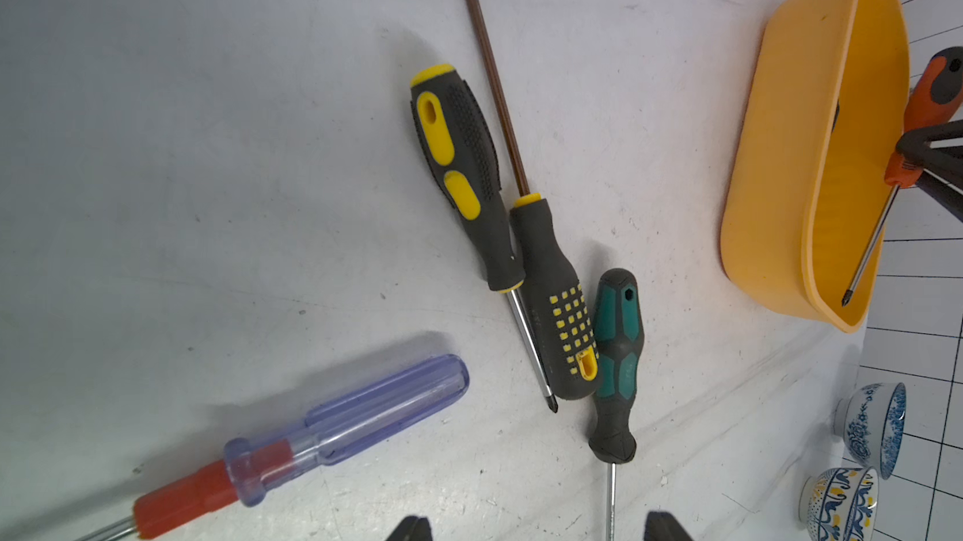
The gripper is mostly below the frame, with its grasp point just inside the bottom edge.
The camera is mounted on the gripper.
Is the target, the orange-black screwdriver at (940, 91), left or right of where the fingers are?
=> Right
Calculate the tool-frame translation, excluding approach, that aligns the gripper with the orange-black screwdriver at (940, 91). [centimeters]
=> Right: 28.5 cm, then up: 9.3 cm
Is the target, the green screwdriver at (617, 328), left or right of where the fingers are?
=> Right
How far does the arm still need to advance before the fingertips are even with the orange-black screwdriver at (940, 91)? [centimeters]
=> About 23.6 cm
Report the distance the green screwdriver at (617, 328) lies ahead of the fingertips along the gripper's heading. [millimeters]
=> About 109 mm
